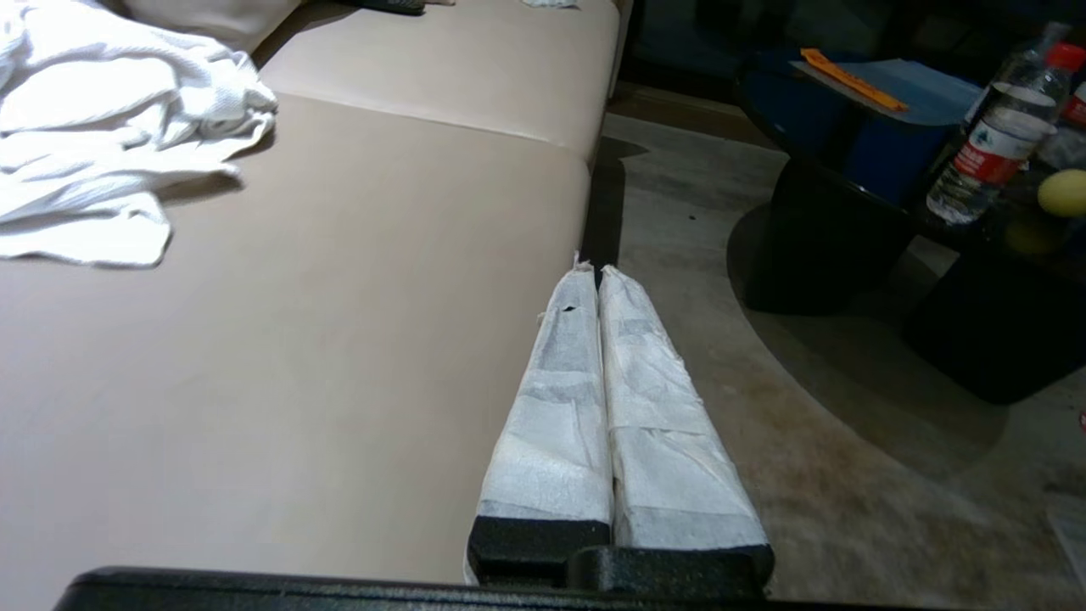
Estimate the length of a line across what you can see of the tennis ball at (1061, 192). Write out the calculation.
Real size ≈ 6.2 cm
Edge pixels: (1061, 171), (1061, 216)
Size in pixels = 216 − 171 = 45 px
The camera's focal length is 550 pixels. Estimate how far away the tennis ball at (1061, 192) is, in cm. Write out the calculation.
Depth = focal length × real size ÷ size in pixels = 550 × 6.2 ÷ 45 = 75.8 cm
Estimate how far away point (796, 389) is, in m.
1.067
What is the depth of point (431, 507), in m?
0.331
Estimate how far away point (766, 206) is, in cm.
158.9
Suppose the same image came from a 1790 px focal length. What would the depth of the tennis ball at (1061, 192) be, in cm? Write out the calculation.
Depth = focal length × real size ÷ size in pixels = 1790 × 6.2 ÷ 45 = 246.6 cm
